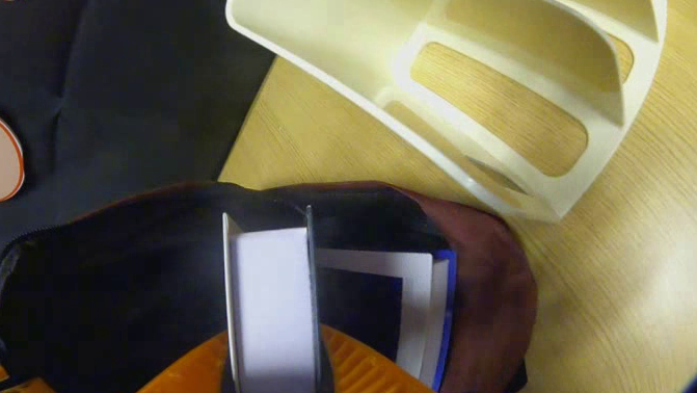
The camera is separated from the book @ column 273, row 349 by 0.114 metres.
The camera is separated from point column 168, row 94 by 0.411 metres.
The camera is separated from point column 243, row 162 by 0.532 metres.
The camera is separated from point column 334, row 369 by 0.105 metres.
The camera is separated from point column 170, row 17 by 0.326 metres.
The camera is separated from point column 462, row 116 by 0.255 metres.
